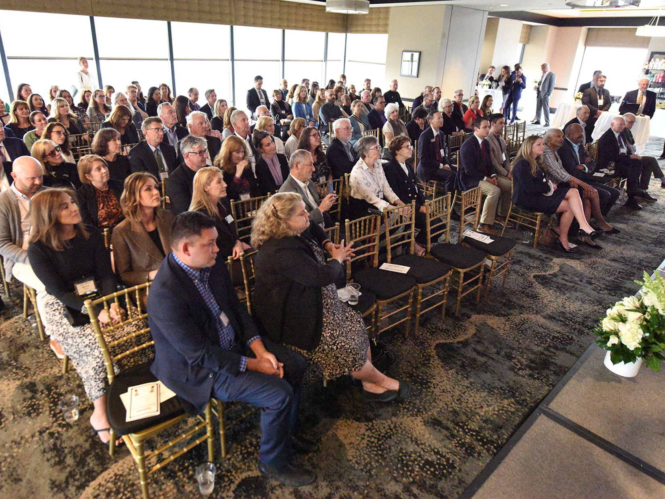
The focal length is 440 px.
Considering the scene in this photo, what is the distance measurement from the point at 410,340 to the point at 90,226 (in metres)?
2.43

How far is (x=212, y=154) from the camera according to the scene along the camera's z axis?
17.2ft

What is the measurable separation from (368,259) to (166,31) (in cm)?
957

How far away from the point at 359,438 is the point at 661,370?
1.77 meters

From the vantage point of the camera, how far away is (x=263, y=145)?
4548mm

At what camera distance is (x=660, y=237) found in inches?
232

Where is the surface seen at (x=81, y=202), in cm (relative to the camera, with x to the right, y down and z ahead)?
(-198, -37, 340)

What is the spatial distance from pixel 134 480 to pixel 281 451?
2.51 feet

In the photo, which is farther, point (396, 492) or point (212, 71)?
point (212, 71)

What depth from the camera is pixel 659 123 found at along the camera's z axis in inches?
500

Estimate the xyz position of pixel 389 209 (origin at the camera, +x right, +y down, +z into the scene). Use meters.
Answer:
(0.47, -0.33, 3.67)

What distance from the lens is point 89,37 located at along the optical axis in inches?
369

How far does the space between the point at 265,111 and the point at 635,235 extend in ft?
17.0

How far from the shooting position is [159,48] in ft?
35.2

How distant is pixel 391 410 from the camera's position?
2.78 m

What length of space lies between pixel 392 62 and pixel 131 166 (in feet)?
33.8

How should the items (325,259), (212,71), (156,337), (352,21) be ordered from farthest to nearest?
(352,21), (212,71), (325,259), (156,337)

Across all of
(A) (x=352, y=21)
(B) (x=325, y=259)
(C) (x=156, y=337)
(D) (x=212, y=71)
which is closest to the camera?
(C) (x=156, y=337)

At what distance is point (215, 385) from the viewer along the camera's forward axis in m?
2.11

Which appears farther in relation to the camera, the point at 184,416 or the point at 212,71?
the point at 212,71

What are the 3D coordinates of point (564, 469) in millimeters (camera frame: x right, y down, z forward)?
(1009, 960, 1977)

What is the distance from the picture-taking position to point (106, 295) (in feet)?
8.21

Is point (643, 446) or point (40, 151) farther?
point (40, 151)
